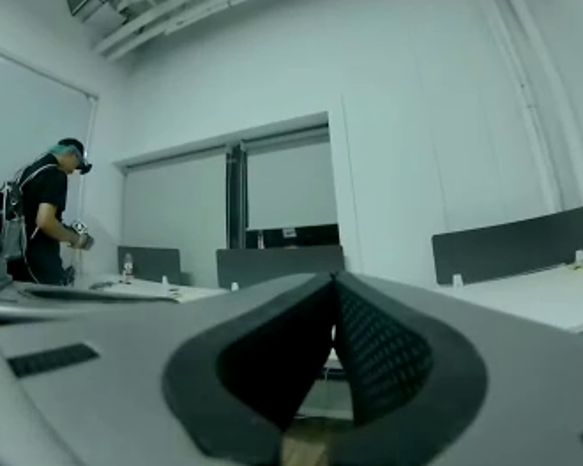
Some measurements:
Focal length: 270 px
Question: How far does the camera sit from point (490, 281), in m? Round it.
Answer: 1.05m

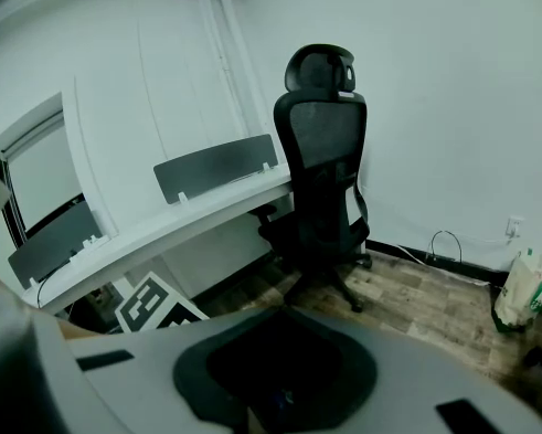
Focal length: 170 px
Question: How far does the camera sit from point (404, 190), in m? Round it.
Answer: 0.79m

